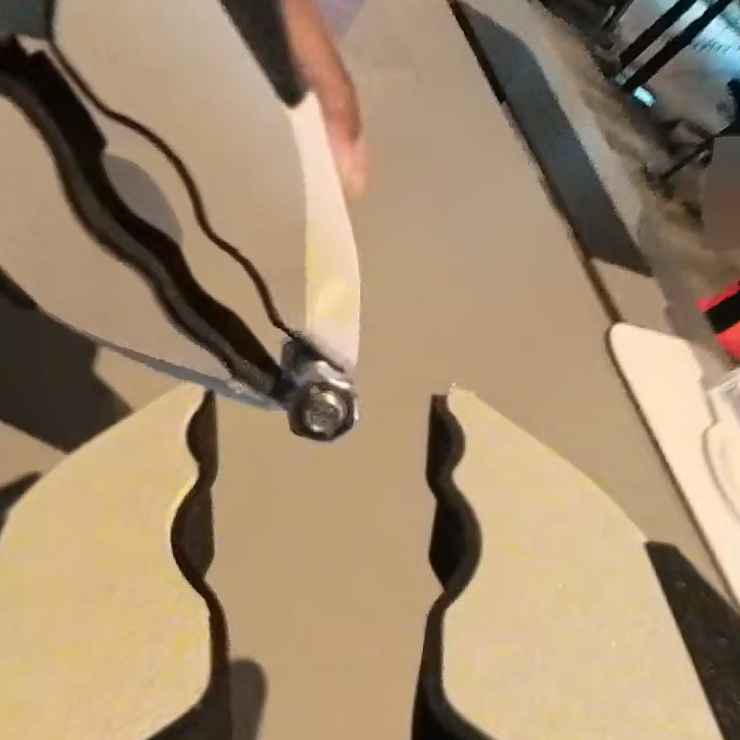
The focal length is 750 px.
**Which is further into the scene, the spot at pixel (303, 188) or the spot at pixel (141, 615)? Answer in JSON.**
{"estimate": "spot at pixel (303, 188)"}

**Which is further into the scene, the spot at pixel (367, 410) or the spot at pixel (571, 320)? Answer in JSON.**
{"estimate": "spot at pixel (571, 320)"}

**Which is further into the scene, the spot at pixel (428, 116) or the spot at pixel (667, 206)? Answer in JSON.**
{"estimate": "spot at pixel (667, 206)"}

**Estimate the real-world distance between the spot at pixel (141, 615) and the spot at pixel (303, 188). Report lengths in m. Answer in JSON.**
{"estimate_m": 0.082}

